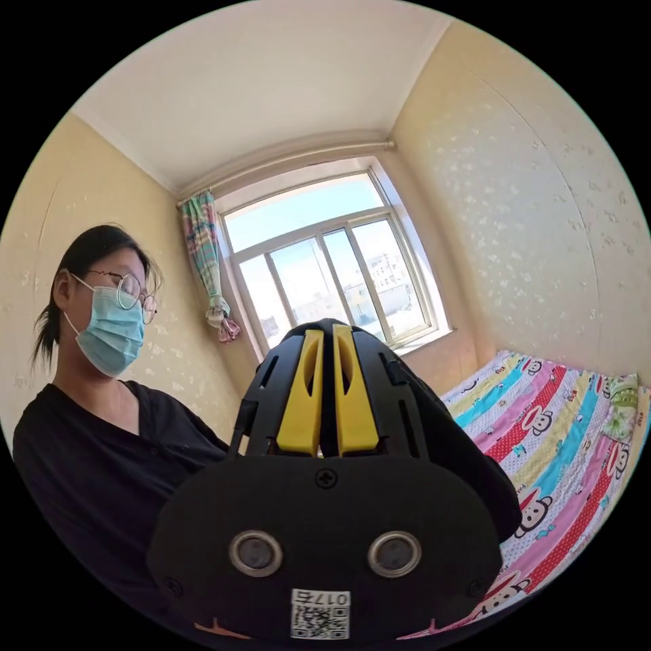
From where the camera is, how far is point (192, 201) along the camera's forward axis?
47.95 inches

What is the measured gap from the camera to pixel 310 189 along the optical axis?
1.74m

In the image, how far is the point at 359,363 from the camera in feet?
0.29

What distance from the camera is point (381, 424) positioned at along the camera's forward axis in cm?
6.4

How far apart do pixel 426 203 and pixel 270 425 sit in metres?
2.45

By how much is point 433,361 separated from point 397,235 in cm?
141.9

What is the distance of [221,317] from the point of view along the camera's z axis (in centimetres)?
142.5

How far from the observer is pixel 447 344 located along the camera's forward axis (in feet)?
5.65

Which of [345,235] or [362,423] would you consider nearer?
[362,423]

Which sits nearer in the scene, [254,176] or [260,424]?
[260,424]

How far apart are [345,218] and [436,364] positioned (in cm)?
178.5

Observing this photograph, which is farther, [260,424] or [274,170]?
[274,170]

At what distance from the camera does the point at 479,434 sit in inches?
31.41

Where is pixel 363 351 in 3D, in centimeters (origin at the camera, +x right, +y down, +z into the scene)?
(2.0, 0.9, 9.6)

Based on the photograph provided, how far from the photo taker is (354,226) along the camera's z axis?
1.82 metres

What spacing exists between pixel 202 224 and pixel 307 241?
1015 millimetres

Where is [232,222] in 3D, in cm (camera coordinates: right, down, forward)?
(-98.5, -117.8, 166.8)

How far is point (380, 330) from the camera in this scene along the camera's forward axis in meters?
1.90

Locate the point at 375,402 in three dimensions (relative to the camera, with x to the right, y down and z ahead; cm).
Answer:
(2.0, 2.8, 7.2)

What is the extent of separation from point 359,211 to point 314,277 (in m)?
0.89

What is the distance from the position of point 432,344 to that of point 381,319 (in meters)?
0.58
